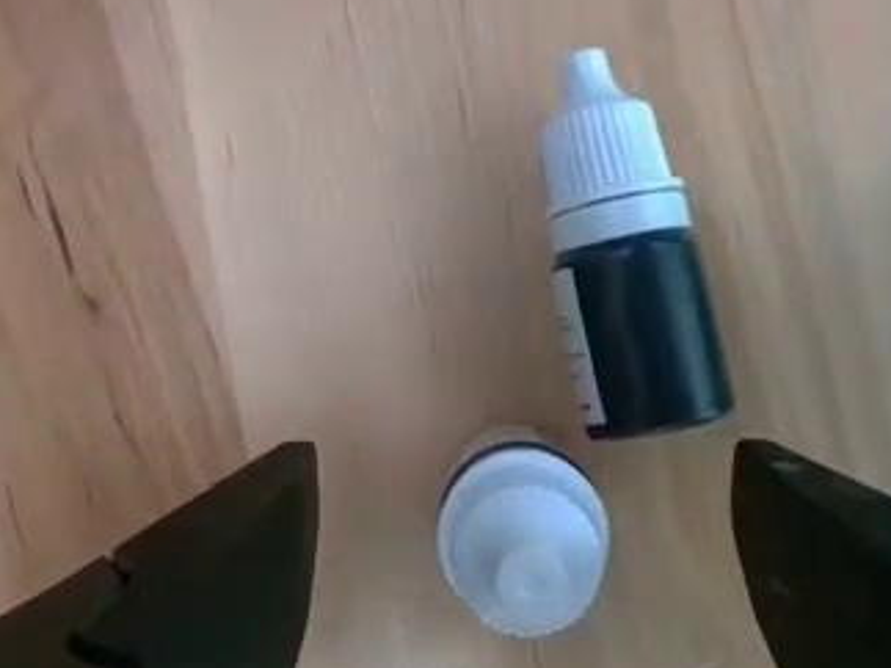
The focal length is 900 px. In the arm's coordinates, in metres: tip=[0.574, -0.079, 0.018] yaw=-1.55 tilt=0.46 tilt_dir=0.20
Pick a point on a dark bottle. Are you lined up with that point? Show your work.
Dark bottle: at (638, 296)
Where the gripper would land: (531, 474)
Offset right in the image: about 0.012 m
Offset up in the image: about 0.021 m
Image right, in the arm's axes = (cos(yaw), sin(yaw)) = (cos(-1.55), sin(-1.55)) = (0.021, -1.000)
Image up, in the arm's axes = (-sin(yaw), cos(yaw)) = (1.000, 0.021)
Move = offset right * image right + offset up * image up = 0.012 * (0.021, -1.000) + 0.021 * (1.000, 0.021) = (0.021, -0.012) m
Target = tip + move = (0.574, -0.079) + (0.021, -0.012) = (0.595, -0.091) m
Distance to move = sqrt(0.021^2 + (-0.012)^2) = 0.024 m
Lined up (within 0.02 m)? 0.024 >= 0.02, so no
